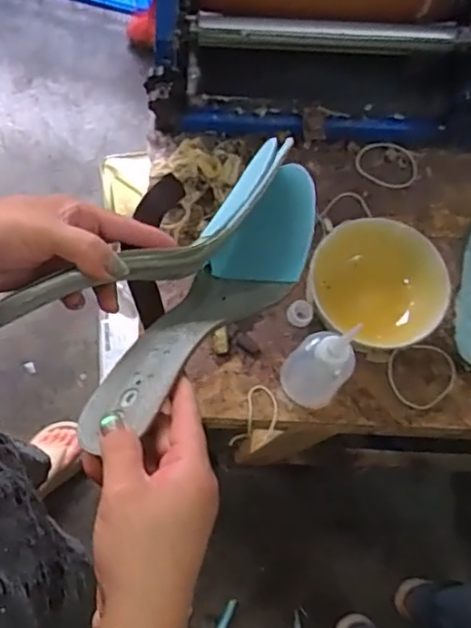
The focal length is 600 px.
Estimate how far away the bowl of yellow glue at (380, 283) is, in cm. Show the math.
Edge pixels: (307, 283), (450, 283)
Physical span ≈ 15.9 cm
Apparent span = 450 - 307 = 143 px
Distance = focal length · physical span / apparent span = 600 · 15.9 / 143 = 66.7 cm
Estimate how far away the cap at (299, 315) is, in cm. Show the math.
Edge pixels: (300, 299), (300, 328)
Physical span ≈ 3.3 cm
Apparent span = 328 - 299 = 29 px
Distance = focal length · physical span / apparent span = 600 · 3.3 / 29 = 68.3 cm
